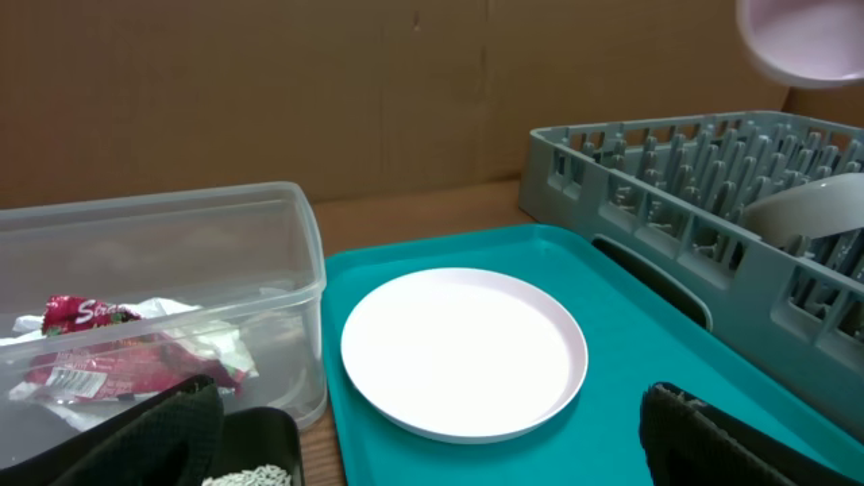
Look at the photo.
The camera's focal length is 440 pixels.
how wide the white plate at 466,350 is? Tell me briefly. The breadth of the white plate at 466,350 is about 18 centimetres.
So how far away from us is the white plate at 466,350 in this picture? Tell me briefly. The white plate at 466,350 has a depth from the camera of 35 centimetres.
